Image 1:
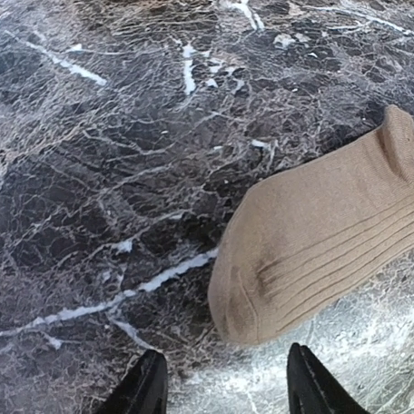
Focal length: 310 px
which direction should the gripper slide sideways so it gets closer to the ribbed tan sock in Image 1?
right

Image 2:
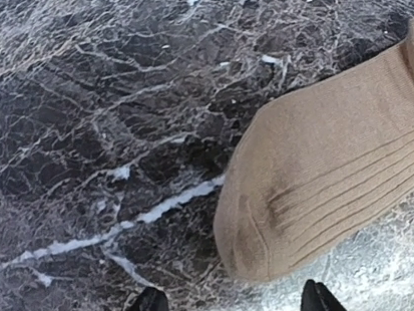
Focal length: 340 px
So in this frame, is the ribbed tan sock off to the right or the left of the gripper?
right

